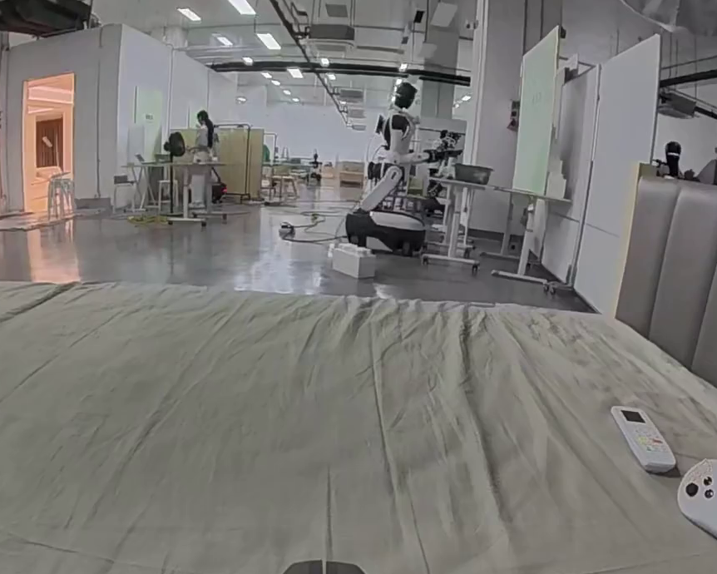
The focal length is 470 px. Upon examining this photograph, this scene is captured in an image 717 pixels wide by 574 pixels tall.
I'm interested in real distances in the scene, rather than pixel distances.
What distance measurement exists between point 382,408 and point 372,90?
696.4cm

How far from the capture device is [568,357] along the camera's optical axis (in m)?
0.77

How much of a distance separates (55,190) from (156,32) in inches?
127.14

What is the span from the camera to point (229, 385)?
573 millimetres

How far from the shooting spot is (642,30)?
5521 millimetres

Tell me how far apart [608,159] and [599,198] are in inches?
10.96

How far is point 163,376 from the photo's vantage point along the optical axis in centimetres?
57.7

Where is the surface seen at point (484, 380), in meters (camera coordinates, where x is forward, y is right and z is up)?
(0.651, 0.181, -0.129)

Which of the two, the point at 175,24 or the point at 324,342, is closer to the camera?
the point at 324,342

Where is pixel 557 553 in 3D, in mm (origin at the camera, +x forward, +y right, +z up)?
(330, 172, -215)

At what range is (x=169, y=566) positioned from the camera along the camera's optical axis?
11.09 inches

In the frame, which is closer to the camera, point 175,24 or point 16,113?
point 16,113

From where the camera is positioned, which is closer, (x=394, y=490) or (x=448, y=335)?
(x=394, y=490)

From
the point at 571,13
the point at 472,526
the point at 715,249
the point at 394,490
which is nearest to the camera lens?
the point at 472,526

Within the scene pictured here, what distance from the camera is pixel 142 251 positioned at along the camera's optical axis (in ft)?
12.99

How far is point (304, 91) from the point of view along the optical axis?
684.8 centimetres

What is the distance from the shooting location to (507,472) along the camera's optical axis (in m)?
0.44

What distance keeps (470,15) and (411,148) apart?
12.343 feet

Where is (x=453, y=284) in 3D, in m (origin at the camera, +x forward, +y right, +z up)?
(3.403, 0.691, 0.031)

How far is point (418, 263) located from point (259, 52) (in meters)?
5.11

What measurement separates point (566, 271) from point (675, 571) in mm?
3502

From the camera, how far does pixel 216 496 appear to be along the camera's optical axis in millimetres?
368

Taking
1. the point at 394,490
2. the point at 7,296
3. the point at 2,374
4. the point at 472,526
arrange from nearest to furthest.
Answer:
1. the point at 472,526
2. the point at 394,490
3. the point at 2,374
4. the point at 7,296
